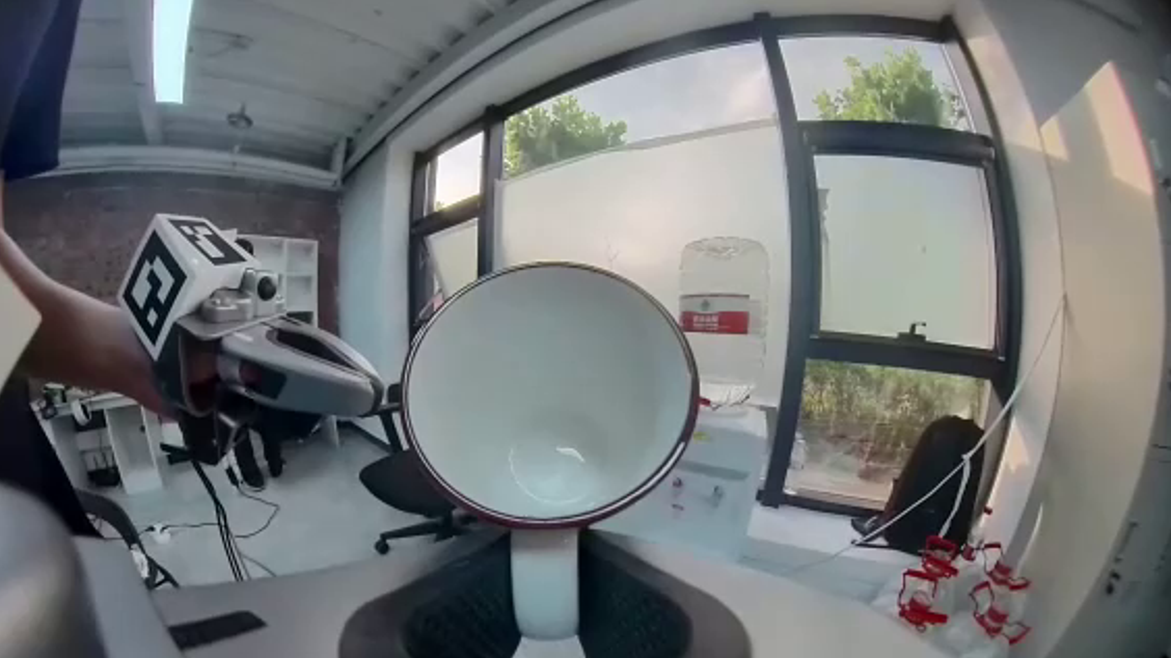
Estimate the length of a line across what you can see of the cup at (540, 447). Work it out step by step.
Physical size: about 8.6 cm
Endpoints: (452, 500), (692, 356)
Apparent size = sqrt((692 - 452)^2 + (500 - 356)^2) = 280 px
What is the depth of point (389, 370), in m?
2.46
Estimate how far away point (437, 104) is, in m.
1.74
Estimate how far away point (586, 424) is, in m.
0.10
